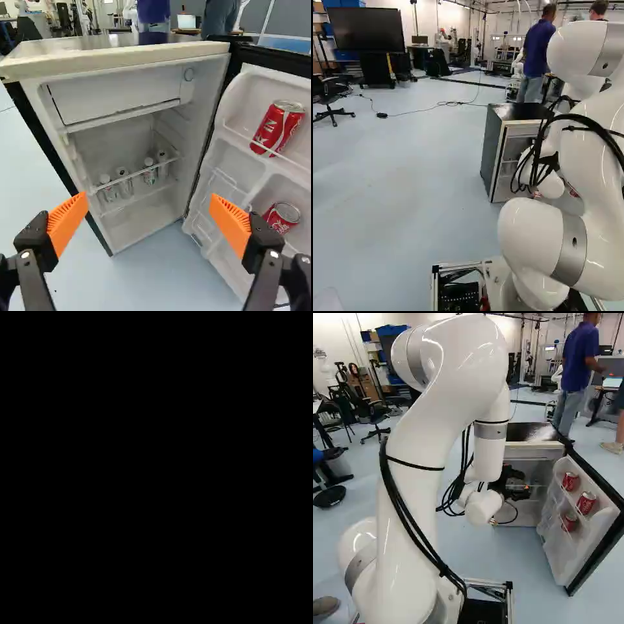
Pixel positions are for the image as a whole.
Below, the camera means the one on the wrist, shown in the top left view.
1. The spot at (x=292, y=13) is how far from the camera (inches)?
96.7 inches from the camera.
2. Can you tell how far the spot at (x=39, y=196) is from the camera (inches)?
About 36.6 inches from the camera.
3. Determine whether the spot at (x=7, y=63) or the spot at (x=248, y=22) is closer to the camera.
The spot at (x=7, y=63).
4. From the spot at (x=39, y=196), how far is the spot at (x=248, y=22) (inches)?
They're about 149.4 inches apart.
